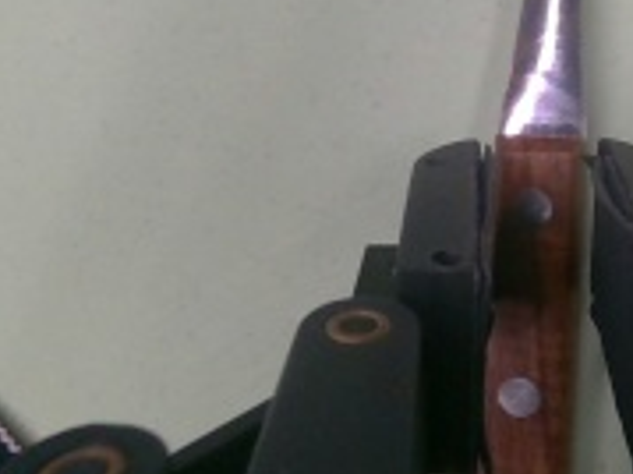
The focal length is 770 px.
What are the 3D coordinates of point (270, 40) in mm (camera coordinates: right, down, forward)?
(-8, -35, 137)

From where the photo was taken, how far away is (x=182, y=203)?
0.480 ft

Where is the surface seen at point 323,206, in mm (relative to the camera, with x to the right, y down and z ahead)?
(2, -5, 135)

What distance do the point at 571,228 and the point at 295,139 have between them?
5.8 centimetres

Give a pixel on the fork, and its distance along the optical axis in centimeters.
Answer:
[553, 5], 11.4 centimeters

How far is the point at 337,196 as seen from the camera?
134mm

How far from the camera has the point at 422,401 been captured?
6.6 cm

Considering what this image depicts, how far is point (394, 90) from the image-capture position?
0.128m

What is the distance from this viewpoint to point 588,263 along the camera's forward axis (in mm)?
95

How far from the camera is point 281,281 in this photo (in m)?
0.139

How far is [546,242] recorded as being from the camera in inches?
3.68

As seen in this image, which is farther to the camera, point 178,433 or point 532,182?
point 178,433

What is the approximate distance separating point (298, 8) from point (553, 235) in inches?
2.61

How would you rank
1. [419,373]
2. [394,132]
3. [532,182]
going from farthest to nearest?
[394,132] > [532,182] > [419,373]

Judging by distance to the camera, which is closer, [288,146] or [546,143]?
[546,143]

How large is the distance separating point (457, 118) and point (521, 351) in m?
0.044

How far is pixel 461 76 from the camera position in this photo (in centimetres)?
12.3

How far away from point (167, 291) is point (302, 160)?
0.036 m
